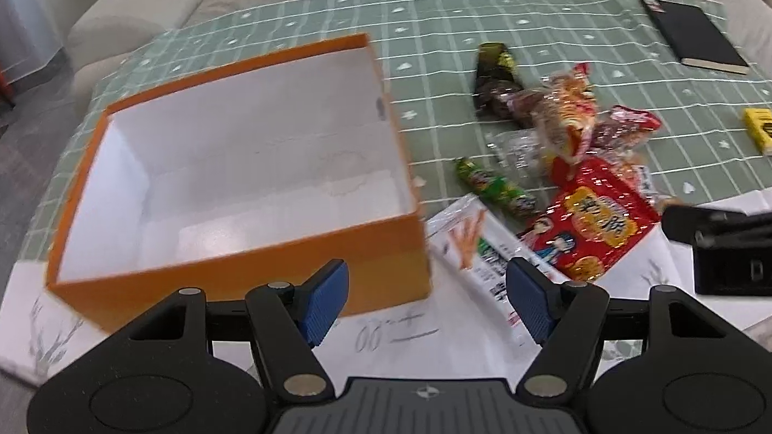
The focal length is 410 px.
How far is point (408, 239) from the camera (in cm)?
24.3
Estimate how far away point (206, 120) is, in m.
0.381
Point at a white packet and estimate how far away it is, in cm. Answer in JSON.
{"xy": [466, 234], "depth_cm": 33.5}
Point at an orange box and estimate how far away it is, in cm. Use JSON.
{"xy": [234, 177], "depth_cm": 40.1}
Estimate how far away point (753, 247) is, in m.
0.095
